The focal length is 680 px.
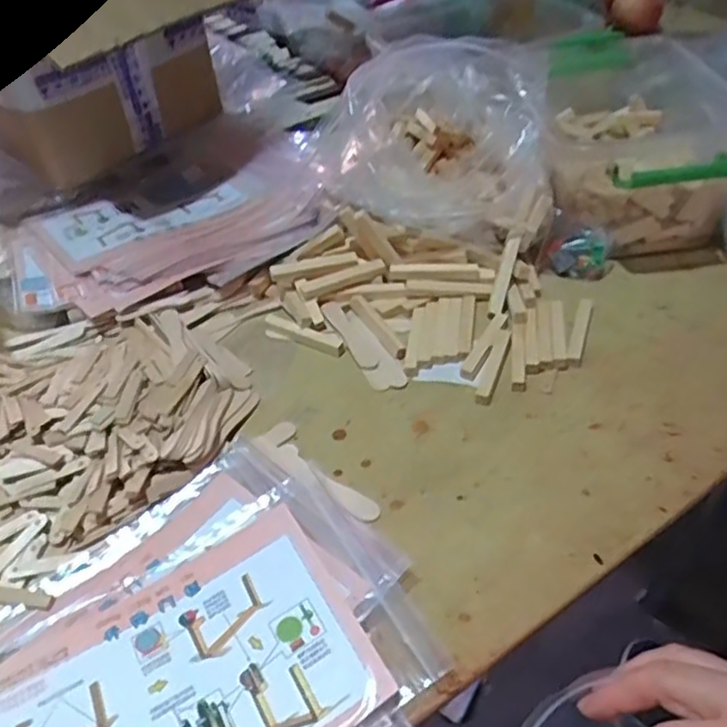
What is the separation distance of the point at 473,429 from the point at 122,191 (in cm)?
50.0

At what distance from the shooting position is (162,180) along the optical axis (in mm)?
759

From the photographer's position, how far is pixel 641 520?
42.7cm

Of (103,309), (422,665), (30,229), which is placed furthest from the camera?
(30,229)

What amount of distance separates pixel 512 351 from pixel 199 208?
376mm

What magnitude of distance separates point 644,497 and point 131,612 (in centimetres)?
33.2

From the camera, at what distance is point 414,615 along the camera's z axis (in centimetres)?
38.0

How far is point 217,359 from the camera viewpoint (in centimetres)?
56.7

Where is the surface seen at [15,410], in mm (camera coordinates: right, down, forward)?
(-258, 35, 501)

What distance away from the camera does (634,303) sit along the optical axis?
561mm

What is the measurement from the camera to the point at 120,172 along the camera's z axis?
77.7cm

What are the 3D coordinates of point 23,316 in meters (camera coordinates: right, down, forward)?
(-0.313, -0.043, 0.622)

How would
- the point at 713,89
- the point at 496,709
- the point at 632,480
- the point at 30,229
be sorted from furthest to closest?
the point at 496,709 → the point at 30,229 → the point at 713,89 → the point at 632,480

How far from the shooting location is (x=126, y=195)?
0.753 m

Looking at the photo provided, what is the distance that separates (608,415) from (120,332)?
40.8 centimetres

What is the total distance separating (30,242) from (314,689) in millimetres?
539

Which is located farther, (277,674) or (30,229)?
(30,229)

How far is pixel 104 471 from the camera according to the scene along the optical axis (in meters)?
0.466

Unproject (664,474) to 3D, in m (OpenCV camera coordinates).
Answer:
(0.202, 0.074, 0.453)

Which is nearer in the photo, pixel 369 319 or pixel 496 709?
pixel 369 319

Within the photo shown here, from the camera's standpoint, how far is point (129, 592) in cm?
42.3

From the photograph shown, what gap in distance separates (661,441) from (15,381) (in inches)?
19.20

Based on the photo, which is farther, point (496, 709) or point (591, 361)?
point (496, 709)
